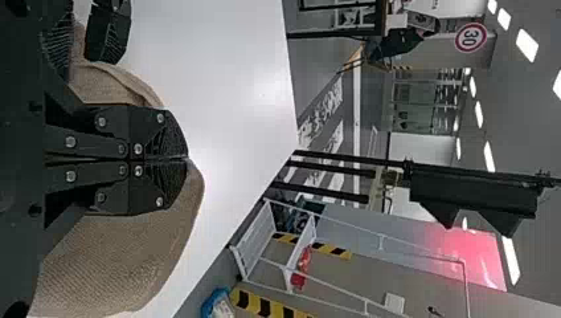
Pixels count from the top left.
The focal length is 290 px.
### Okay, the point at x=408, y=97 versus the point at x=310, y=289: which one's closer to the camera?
Closer: the point at x=310, y=289

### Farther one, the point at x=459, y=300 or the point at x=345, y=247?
The point at x=345, y=247 is deeper.

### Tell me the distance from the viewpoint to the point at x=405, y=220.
Its depth is about 2.70 m.

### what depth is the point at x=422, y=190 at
1.94 m or so.

